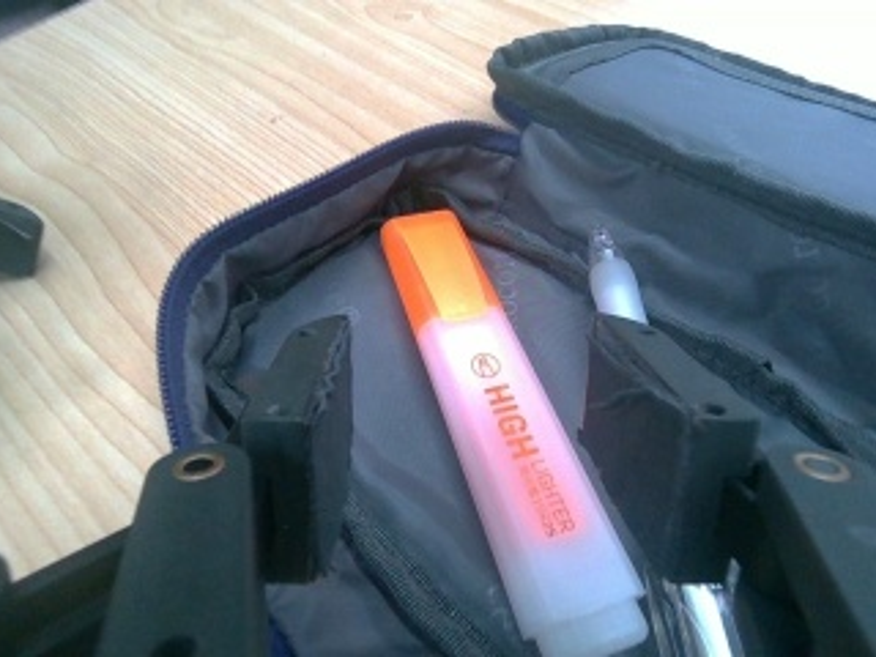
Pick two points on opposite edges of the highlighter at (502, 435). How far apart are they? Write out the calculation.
Actual span ≈ 2.3 cm
Edge pixels: (459, 452), (554, 416)
Span in the image = √((554 - 459)² + (452 - 416)²) = 102 px
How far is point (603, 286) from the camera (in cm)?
15.1
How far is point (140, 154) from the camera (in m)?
0.243
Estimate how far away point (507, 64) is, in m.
0.197
